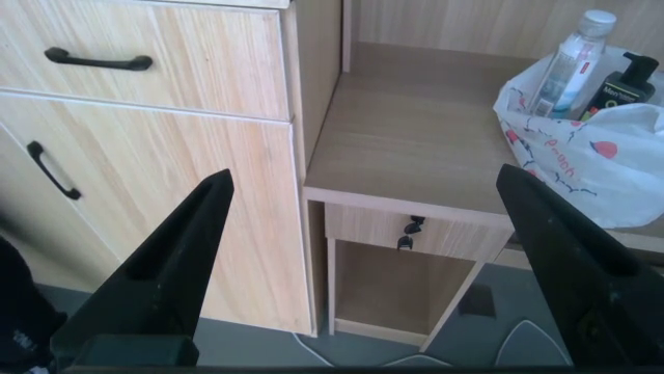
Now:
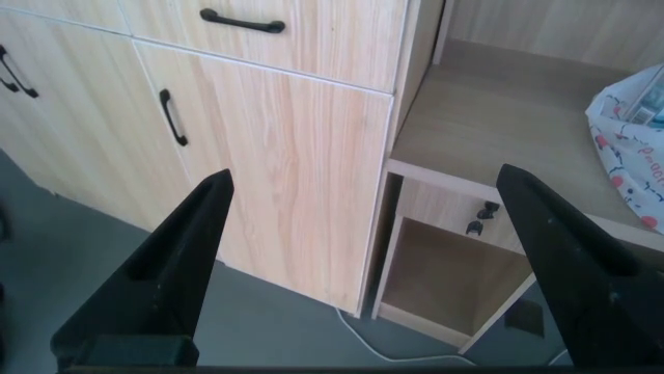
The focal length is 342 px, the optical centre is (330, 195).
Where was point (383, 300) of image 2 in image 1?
[336, 317]
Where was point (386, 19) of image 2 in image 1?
[262, 44]
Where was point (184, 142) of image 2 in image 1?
[75, 196]
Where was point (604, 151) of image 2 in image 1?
[515, 145]
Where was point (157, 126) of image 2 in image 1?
[39, 181]
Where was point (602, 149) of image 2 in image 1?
[513, 143]
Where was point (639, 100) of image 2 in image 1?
[538, 91]
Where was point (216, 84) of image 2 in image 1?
[93, 130]
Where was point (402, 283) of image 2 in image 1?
[353, 294]
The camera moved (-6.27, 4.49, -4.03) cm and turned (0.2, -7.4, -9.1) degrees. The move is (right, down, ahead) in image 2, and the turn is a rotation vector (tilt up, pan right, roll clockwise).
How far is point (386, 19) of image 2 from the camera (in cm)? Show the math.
In image 1: (262, 44)
Lens distortion: small
Corrected for the turn = (262, 44) rotated by (-0.2, 7.4, 9.1) degrees = (331, 42)
Shift in x = 331 − 386 = -55 px
Pixels from centre = 331 − 330 = 1 px
Depth = (focal length × move right − pixels from centre × move ahead) ÷ shift = (342 × (-6.27) − 1 × (-4.03)) ÷ (-55) = (-2144.34 − (-4.03)) ÷ (-55) = -2140.31 ÷ (-55) = 38.9 cm
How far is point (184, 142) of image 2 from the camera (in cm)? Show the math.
In image 1: (75, 196)
Lens distortion: small
Corrected for the turn = (75, 196) rotated by (-0.2, 7.4, 9.1) degrees = (141, 163)
Shift in x = 141 − 184 = -43 px
Pixels from centre = 141 − 330 = -189 px
Depth = (focal length × move right − pixels from centre × move ahead) ÷ shift = (342 × (-6.27) − (-189) × (-4.03)) ÷ (-43) = (-2144.34 − 761.67) ÷ (-43) = -2906.01 ÷ (-43) = 67.6 cm
